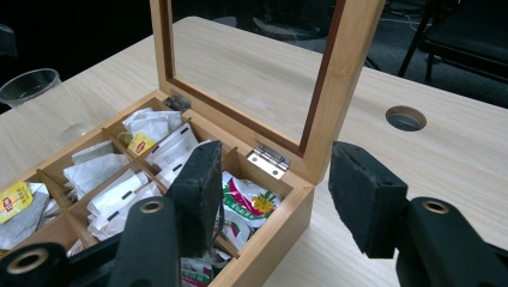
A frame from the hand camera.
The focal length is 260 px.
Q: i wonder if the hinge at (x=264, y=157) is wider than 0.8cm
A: Yes.
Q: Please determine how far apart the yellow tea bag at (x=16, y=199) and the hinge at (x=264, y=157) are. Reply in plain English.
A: ~22.7cm
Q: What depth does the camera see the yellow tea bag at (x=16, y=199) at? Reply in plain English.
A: 23.4cm from the camera.
